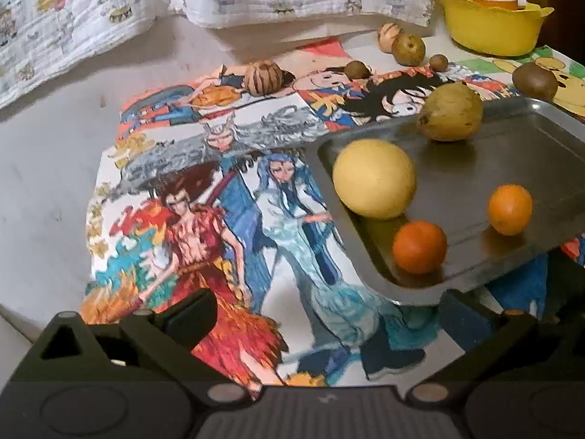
- To bring the small brown round fruit at pixel (354, 69) to the metal tray at pixel (529, 143), should the robot move it toward the left or the right side of the image?
= right
- Can you tell me if the round yellow fruit at pixel (373, 173) is narrow enough for a gripper that opens to 3 cm? Reply YES or NO.
= NO
- Relative position in the image: is the metal tray at pixel (529, 143) right or left of the round yellow fruit at pixel (373, 173)?
= right
- Relative to the photo, should the round yellow fruit at pixel (373, 173) be pushed down or up so it arrives at the small brown round fruit at pixel (354, 69)?
= up
- To get to the small brown round fruit at pixel (354, 69), does the metal tray at pixel (529, 143) need to travel up or down in the frame?
= up
- would the small brown round fruit at pixel (354, 69) travel farther from the camera or closer to it on its way to the round yellow fruit at pixel (373, 173)?
= closer
- With respect to the small brown round fruit at pixel (354, 69), where is the metal tray at pixel (529, 143) in depth from the camera: farther or closer?
= closer
